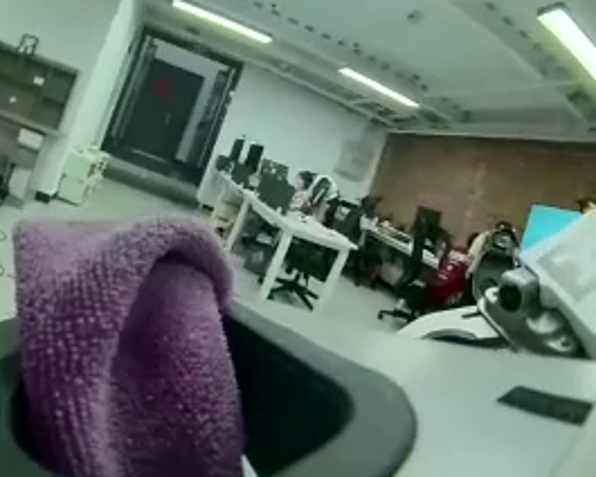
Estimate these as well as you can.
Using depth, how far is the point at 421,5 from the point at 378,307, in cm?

321.3 centimetres.

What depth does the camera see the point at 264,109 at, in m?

4.737 metres.

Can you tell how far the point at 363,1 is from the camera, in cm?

283.4 centimetres.

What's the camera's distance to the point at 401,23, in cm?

307.0 centimetres.

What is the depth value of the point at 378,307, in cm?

435.1 centimetres.

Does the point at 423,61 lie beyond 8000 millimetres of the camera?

No.

